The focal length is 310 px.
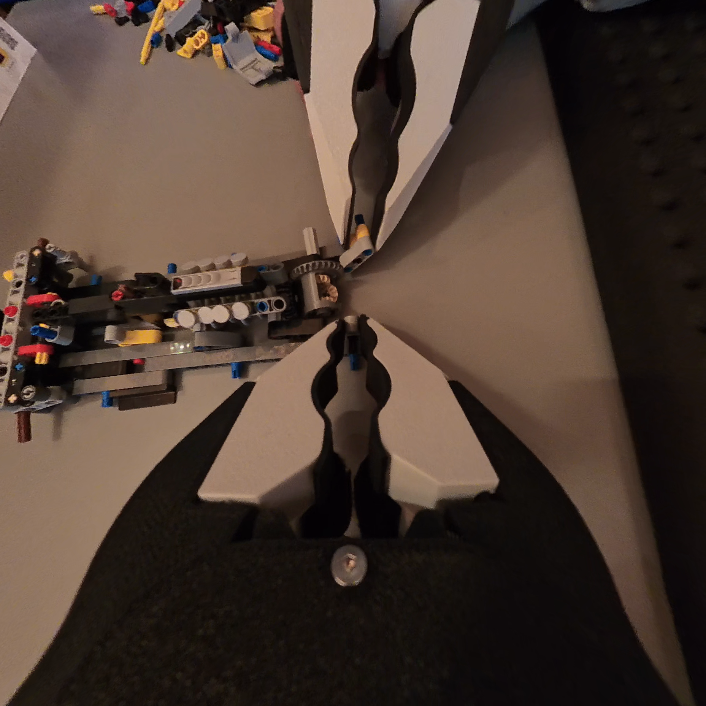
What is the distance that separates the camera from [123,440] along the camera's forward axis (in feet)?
0.540

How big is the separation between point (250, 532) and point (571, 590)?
5.7 cm

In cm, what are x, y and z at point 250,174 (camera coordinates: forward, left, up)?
(21.3, 7.1, 12.5)

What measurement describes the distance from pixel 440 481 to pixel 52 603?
0.647ft

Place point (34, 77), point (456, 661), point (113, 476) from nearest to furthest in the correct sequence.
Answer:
point (456, 661)
point (113, 476)
point (34, 77)

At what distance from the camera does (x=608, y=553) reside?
0.415 ft

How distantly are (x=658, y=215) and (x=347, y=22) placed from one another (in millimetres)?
167

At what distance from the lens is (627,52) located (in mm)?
182

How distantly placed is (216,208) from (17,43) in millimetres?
283

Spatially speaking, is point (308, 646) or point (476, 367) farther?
point (476, 367)

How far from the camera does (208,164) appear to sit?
221 mm

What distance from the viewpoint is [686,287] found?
0.136 meters

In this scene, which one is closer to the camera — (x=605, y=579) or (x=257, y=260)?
(x=605, y=579)

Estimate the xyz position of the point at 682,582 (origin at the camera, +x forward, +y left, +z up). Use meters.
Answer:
(0.115, -0.124, -0.086)

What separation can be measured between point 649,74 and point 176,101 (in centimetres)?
32.3

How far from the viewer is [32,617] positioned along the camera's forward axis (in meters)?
0.143

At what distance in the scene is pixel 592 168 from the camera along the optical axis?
0.562 ft

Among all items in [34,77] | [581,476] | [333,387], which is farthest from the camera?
[34,77]

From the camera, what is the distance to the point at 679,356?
0.129 meters

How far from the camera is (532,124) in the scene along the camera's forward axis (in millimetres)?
199

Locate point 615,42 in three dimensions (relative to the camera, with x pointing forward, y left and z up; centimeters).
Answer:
(18.5, -16.1, 19.0)

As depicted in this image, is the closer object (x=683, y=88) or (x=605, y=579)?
(x=605, y=579)

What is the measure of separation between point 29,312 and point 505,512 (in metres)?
0.237
